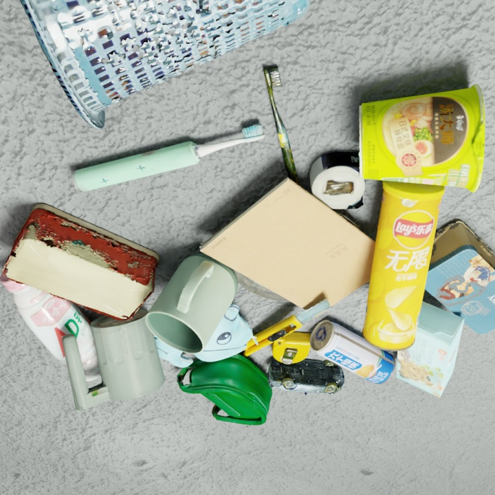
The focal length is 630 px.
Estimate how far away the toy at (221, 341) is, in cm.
90.1
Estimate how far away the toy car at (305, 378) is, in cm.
97.9
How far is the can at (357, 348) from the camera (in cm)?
94.5
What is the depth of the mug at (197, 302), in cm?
78.2
